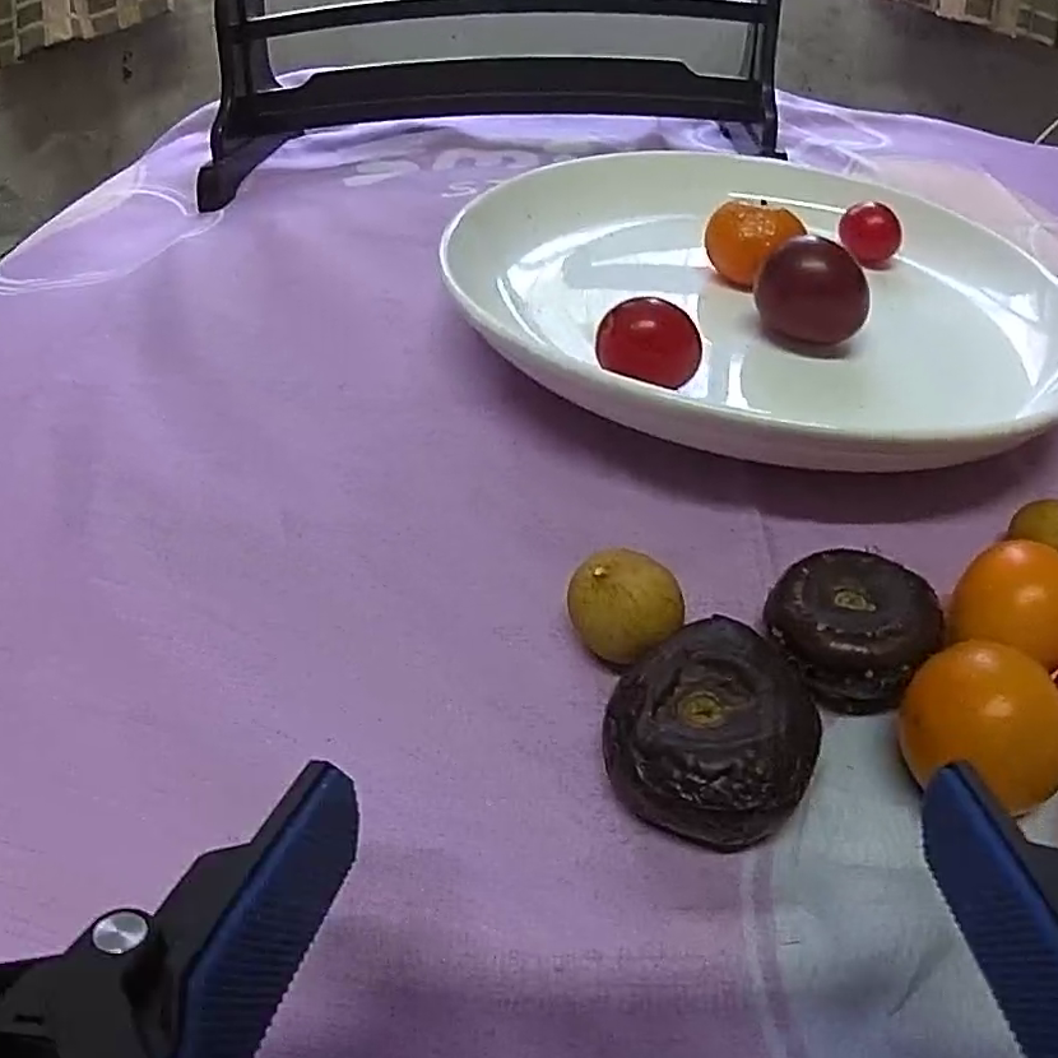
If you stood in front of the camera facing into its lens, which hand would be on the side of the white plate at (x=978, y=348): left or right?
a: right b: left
b

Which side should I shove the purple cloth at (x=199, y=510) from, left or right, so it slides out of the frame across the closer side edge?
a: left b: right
b

